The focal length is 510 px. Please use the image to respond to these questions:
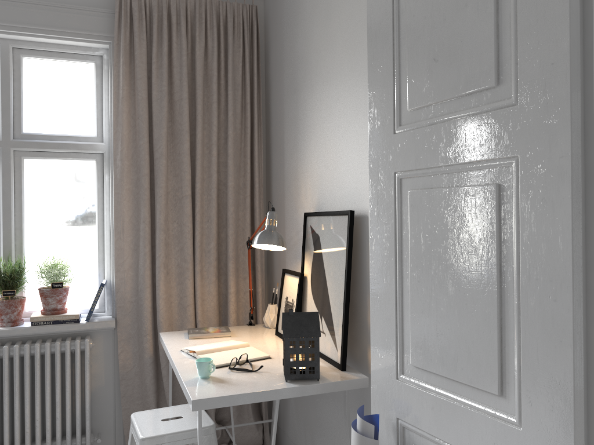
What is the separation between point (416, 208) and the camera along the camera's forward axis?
1422 millimetres

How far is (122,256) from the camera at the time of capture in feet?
9.20

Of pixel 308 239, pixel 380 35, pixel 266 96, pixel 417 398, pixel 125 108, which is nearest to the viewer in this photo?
pixel 417 398

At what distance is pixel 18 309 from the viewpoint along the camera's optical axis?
267 centimetres

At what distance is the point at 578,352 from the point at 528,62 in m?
0.62

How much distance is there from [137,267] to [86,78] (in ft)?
3.69

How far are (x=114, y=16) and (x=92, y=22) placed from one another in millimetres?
125

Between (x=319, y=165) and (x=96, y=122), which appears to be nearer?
(x=319, y=165)

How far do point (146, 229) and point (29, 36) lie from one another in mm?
1194

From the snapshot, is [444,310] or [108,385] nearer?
[444,310]

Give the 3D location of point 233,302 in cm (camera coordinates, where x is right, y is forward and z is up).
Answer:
(-36, 290, -46)

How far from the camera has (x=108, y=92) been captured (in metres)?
2.93

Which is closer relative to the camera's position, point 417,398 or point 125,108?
point 417,398

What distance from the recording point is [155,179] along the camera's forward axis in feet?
9.27

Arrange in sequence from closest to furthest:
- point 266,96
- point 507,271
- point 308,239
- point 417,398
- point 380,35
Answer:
point 507,271
point 417,398
point 380,35
point 308,239
point 266,96

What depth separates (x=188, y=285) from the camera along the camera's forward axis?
9.41 ft

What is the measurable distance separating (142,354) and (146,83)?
1.49 meters

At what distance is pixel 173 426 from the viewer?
207cm

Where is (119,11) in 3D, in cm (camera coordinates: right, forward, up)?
(-97, 281, 114)

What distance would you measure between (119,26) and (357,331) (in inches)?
81.6

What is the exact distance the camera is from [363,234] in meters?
1.99

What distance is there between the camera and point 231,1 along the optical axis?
3.11m

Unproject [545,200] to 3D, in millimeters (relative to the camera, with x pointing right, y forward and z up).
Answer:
(522, 1080, 42)
